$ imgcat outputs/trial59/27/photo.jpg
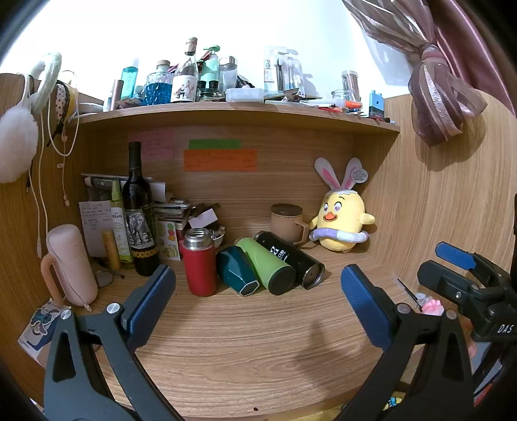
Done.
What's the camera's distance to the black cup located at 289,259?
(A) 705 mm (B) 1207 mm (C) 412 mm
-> (C) 412 mm
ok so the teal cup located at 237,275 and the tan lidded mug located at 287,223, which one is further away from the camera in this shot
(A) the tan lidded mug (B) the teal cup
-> (A) the tan lidded mug
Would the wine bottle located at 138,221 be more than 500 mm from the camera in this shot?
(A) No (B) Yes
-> (A) No
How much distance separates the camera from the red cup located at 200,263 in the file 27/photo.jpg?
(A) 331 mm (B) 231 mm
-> (A) 331 mm
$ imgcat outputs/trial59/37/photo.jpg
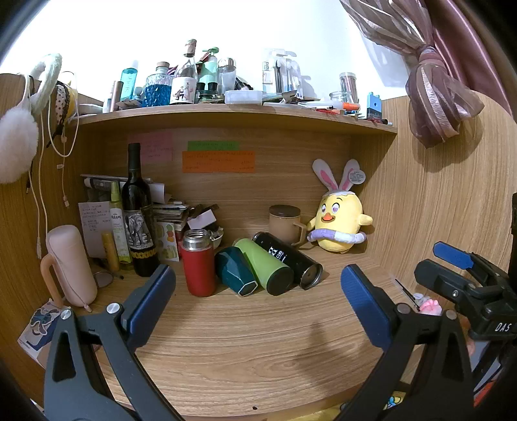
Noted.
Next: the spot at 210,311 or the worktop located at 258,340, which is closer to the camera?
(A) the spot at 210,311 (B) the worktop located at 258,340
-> (B) the worktop located at 258,340
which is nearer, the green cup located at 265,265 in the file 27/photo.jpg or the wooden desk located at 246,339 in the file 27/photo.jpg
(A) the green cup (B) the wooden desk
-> (B) the wooden desk
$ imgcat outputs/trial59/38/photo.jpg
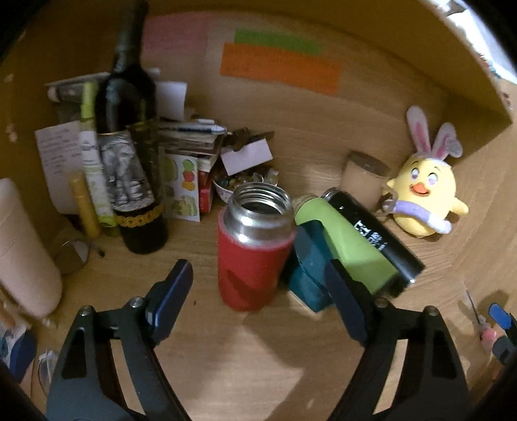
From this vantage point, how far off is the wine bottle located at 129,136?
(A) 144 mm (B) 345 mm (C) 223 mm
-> (A) 144 mm
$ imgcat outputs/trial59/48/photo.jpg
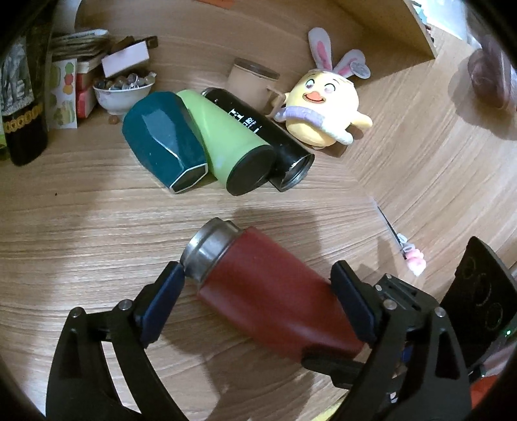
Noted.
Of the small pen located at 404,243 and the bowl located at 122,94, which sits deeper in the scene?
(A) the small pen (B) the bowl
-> (A) the small pen
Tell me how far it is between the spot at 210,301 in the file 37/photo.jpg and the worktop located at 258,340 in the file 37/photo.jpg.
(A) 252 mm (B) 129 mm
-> (B) 129 mm
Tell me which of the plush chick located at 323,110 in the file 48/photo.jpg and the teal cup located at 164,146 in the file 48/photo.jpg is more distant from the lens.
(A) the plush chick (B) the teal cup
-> (A) the plush chick
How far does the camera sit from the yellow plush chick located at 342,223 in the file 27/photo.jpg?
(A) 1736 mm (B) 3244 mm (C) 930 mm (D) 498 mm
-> (D) 498 mm
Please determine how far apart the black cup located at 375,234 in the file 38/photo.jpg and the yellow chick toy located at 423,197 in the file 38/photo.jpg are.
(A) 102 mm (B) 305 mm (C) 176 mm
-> (C) 176 mm
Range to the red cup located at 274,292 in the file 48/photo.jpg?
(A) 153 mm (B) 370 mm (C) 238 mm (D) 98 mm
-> (D) 98 mm
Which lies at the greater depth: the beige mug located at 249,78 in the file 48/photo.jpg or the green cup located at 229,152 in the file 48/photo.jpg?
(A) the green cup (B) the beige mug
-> (B) the beige mug
